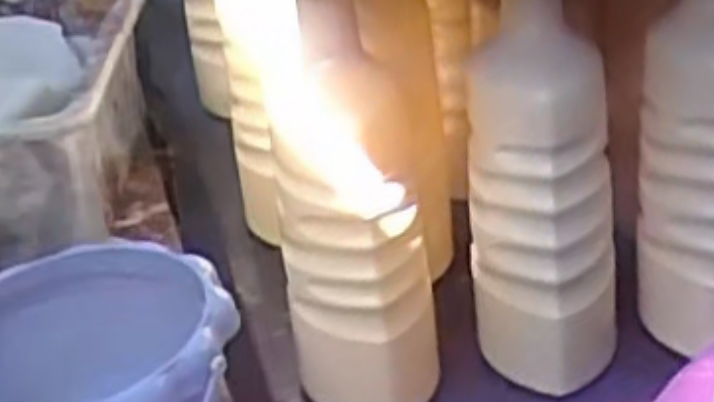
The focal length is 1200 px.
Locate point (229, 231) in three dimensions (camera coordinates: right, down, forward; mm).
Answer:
(-91, 22, 861)

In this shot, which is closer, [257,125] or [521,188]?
[521,188]

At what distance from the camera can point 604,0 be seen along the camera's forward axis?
2.301 ft

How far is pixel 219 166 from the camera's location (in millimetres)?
900

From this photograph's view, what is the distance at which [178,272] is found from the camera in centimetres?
63.8

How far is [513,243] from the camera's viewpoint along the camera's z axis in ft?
1.954

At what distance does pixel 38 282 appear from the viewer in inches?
25.52

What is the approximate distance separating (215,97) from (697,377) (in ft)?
2.279

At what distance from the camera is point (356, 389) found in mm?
615

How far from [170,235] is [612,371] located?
16.44 inches

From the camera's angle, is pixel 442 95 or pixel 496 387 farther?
pixel 442 95

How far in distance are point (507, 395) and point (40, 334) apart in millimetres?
252

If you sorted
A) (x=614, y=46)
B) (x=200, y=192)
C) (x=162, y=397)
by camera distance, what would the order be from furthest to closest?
(x=200, y=192)
(x=614, y=46)
(x=162, y=397)

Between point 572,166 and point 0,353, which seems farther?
point 0,353

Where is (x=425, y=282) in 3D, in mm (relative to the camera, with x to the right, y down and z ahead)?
(35, 41, 608)

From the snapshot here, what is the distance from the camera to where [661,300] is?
64.5 cm

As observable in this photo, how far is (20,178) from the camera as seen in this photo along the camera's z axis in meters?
0.801

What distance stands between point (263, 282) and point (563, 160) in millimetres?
283

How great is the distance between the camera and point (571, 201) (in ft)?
1.890

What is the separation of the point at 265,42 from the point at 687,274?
0.277 m

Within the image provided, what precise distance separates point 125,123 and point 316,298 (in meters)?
0.453

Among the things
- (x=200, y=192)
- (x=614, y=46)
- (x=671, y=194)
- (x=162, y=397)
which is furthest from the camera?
(x=200, y=192)

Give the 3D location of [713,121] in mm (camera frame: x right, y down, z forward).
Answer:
(168, -38, 560)
